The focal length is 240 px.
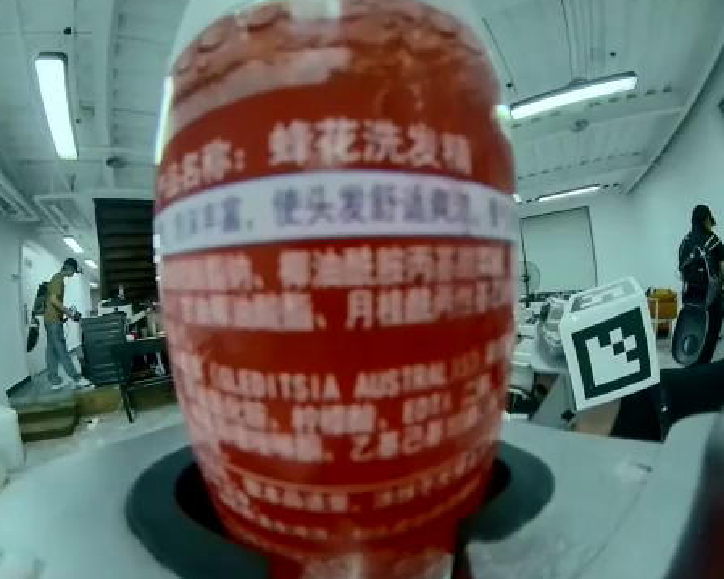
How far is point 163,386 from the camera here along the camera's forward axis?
7.493 ft

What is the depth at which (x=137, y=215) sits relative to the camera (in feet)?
8.635

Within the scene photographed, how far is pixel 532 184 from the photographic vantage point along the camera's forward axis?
12.392 feet

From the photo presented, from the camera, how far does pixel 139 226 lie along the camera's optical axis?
2.751m

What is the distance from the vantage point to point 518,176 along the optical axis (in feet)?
12.303

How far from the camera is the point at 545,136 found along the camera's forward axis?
6.930 feet

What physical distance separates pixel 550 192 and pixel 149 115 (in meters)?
5.687

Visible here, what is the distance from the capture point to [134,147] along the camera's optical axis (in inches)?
65.77

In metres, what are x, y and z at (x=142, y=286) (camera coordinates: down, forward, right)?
(-0.050, 3.278, -3.772)

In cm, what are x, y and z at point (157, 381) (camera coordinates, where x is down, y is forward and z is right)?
(101.9, 204.3, -220.6)

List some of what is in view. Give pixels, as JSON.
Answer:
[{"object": "bottle", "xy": [334, 292]}]

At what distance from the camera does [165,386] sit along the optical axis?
230.3 centimetres
